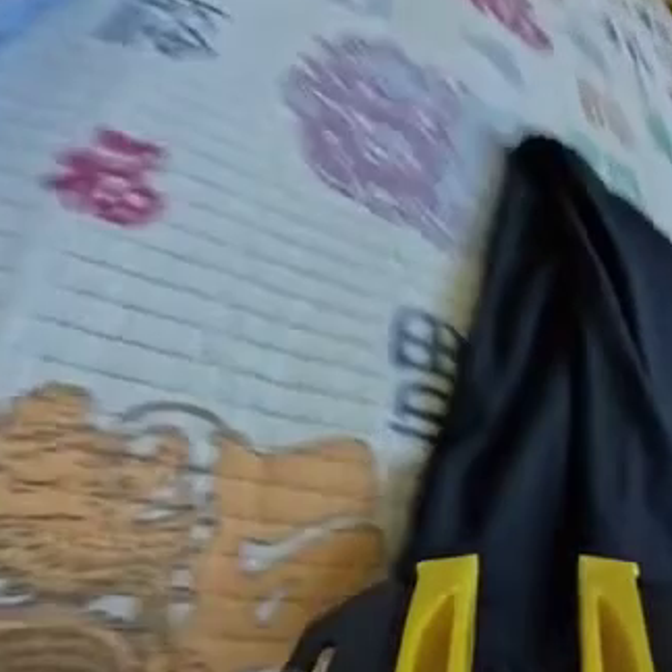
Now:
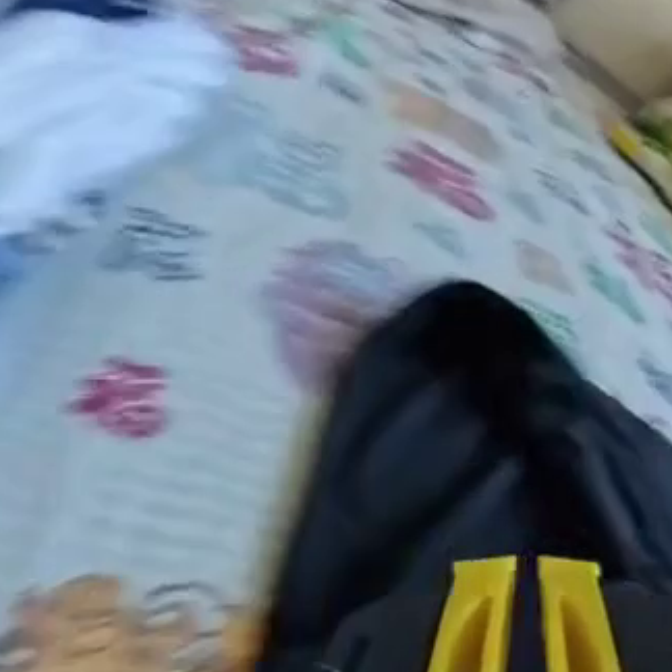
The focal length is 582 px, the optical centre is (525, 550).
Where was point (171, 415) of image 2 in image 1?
[166, 202]
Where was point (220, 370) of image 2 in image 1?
[236, 158]
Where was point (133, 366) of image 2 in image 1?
[125, 141]
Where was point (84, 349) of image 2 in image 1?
[66, 121]
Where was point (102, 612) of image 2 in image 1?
[65, 432]
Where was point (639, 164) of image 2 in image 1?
out of view
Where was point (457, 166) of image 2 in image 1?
out of view
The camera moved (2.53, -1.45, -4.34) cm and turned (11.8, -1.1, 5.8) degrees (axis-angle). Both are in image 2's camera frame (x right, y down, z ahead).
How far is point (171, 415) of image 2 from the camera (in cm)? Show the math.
In image 1: (166, 202)
Lens distortion: too large to triangulate
Depth ~ 23.4 cm
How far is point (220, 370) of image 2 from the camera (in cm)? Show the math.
In image 1: (236, 158)
Lens distortion: too large to triangulate
Depth ~ 26.1 cm
